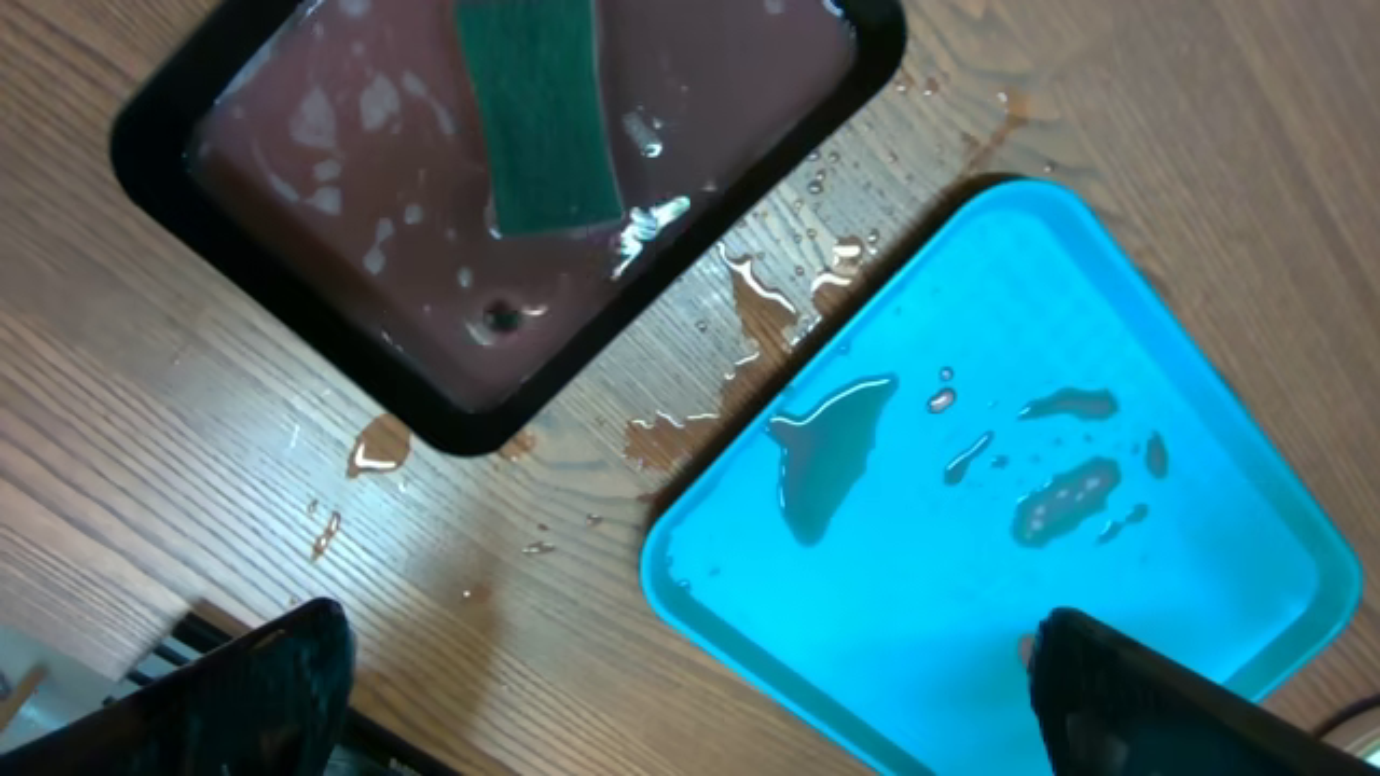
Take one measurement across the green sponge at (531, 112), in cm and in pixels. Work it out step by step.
Real size ≈ 4.8 cm
Opposite edges: (482, 119), (600, 103)
Size in pixels = √((600 − 482)² + (119 − 103)²) = 119 px
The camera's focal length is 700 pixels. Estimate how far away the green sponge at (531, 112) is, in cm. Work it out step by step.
Depth = focal length × real size ÷ size in pixels = 700 × 4.8 ÷ 119 = 28.2 cm
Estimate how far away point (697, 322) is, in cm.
34.7
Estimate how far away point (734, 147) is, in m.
0.321
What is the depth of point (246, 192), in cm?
29.7
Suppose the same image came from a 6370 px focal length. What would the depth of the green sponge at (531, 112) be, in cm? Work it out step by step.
Depth = focal length × real size ÷ size in pixels = 6370 × 4.8 ÷ 119 = 256.9 cm
